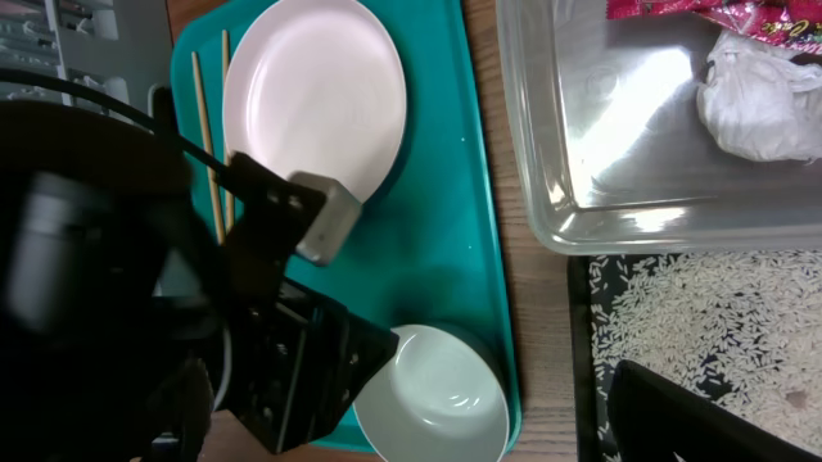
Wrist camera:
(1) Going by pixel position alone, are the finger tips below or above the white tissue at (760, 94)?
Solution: below
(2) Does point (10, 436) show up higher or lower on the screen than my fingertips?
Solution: lower
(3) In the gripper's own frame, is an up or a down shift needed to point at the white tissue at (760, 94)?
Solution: up
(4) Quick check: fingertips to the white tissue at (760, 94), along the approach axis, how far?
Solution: approximately 14 centimeters
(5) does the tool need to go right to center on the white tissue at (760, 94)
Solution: yes
